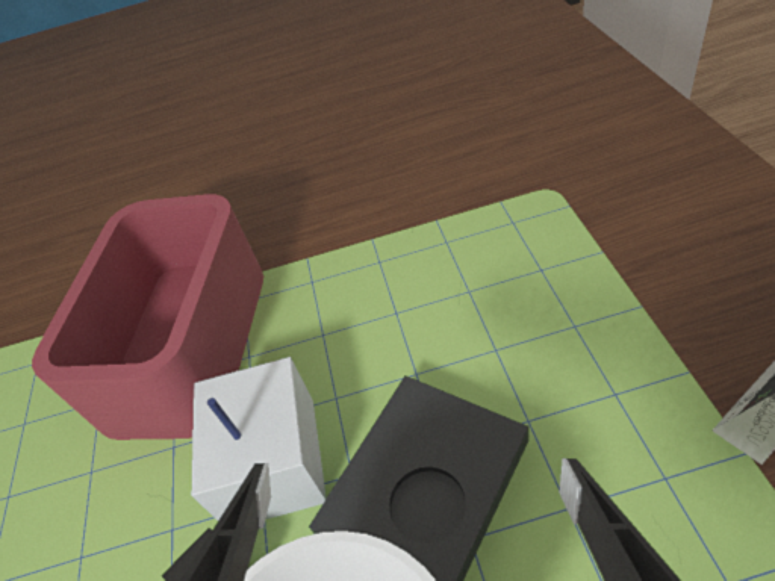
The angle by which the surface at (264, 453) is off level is 0 deg.
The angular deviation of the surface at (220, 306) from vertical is 0 deg.
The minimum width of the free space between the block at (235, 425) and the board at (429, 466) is 0.2 inches.
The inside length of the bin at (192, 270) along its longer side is 4.9 inches.
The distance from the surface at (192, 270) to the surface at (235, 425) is 7.0 inches.
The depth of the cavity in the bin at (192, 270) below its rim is 2.2 inches.
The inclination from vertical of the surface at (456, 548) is 90 deg.
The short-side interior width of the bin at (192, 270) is 2.7 inches.
